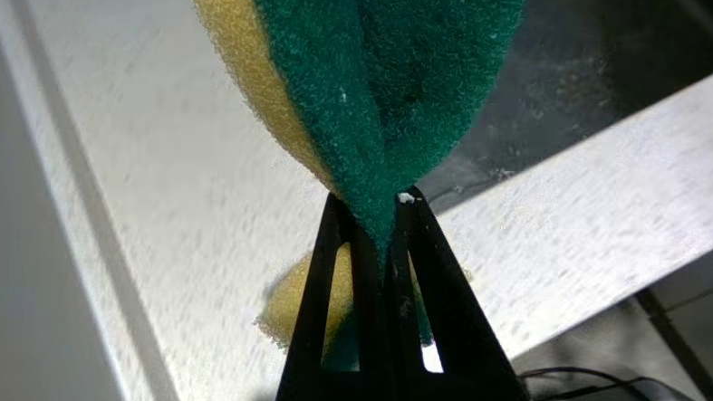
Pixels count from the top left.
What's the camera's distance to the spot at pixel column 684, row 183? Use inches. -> Somewhere near 15 inches.
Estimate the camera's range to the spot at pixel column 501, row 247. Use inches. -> The depth is 15 inches.
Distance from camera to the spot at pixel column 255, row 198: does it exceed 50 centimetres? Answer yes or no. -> no
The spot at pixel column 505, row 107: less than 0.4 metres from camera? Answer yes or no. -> no
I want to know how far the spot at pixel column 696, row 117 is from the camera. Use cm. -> That's 40 centimetres.
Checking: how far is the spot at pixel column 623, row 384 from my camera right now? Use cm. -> Around 108 centimetres.
